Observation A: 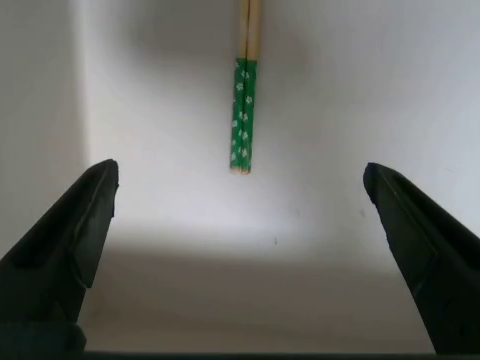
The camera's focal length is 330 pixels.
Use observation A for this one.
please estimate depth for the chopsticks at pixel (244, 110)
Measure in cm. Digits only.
20.7
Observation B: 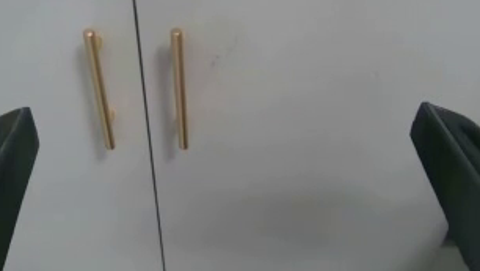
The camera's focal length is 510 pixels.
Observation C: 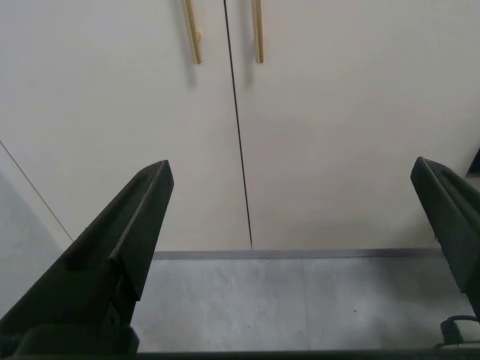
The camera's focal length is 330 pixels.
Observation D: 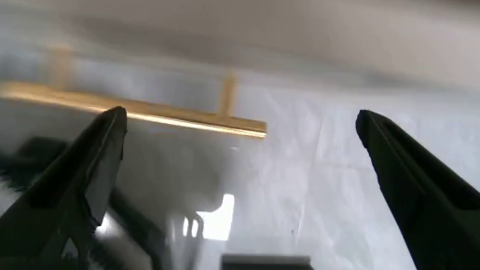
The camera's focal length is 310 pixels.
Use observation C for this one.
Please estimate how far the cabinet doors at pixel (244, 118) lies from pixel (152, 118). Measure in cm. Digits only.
13.6
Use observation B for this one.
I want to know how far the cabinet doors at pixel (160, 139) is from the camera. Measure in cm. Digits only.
55.7
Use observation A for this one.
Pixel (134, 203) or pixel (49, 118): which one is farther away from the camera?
pixel (134, 203)
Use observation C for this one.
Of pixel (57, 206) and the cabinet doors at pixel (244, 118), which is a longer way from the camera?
pixel (57, 206)
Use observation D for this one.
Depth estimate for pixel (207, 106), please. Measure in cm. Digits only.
24.1
